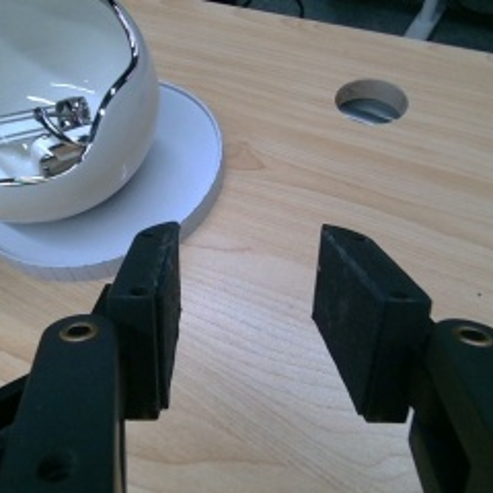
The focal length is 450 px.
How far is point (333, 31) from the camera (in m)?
0.370
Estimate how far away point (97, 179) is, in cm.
22.0
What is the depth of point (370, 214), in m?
0.263
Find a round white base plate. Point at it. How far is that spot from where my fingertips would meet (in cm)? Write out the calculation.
Where the fingertips would meet: pixel (248, 272), depth ≈ 11.2 cm
Round white base plate: pixel (175, 173), depth ≈ 27.7 cm
Forward = object depth - fingertip depth = 27.7 - 11.2 = 16.5 cm
Right of the fingertips ≈ -3.2 cm
Down from the fingertips ≈ -5.1 cm
Distance = sqrt(forward^2 + right^2 + down^2) = sqrt(16.5^2 + (-3.2)^2 + (-5.1)^2) = 17.6 cm
